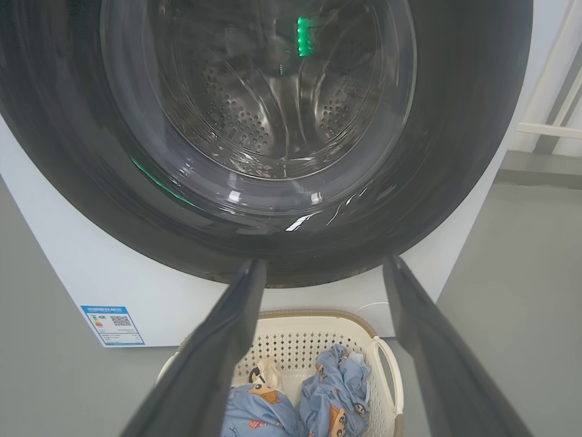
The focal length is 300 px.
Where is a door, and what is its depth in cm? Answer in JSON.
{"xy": [461, 151], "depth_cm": 31.5}
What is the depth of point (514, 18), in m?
0.236
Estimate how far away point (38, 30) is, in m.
0.234
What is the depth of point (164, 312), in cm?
46.2
